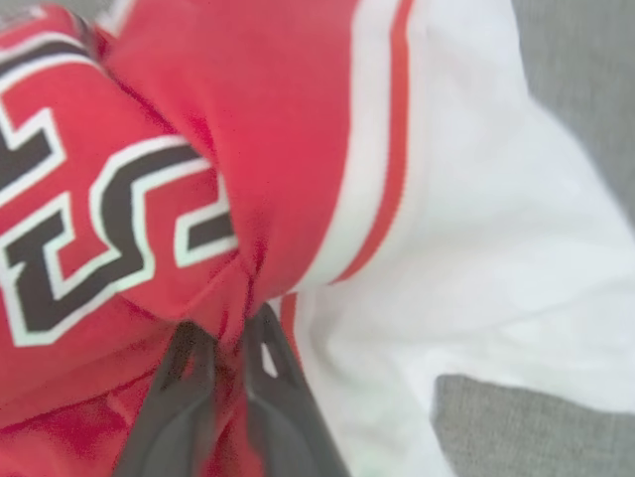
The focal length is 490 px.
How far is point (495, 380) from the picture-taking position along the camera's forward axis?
0.163 metres

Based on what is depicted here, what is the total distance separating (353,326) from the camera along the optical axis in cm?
15.5

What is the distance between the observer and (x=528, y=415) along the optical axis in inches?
6.48

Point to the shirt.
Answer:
(248, 117)

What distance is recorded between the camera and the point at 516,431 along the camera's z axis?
16.4 cm

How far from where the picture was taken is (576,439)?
0.541 ft

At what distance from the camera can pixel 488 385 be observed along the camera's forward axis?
16.3cm

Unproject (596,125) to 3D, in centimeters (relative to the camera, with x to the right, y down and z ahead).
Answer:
(9.3, -3.8, 18.0)

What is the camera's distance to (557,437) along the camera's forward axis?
0.541 ft

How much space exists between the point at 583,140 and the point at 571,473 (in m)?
0.108

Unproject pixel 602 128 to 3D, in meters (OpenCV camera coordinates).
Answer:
(0.095, -0.037, 0.180)

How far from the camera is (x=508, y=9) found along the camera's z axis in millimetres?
188
